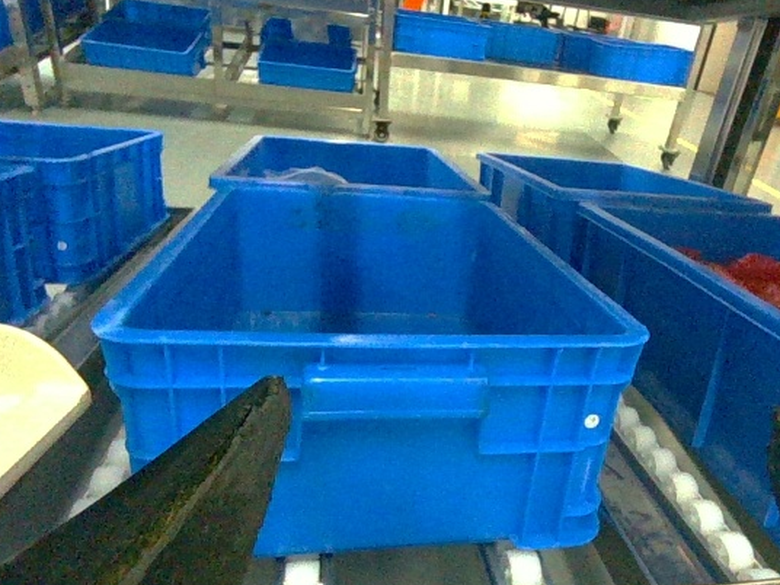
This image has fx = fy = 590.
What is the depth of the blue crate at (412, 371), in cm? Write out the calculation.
Real size ≈ 30.0 cm
Edges: (106, 371), (630, 371)
Size in pixels = 630 − 106 = 524 px
Depth = focal length × real size / size in pixels = 590 × 30.0 / 524 = 33.8 cm
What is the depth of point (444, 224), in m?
0.745
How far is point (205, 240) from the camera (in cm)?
53.0
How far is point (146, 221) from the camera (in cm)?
99.2
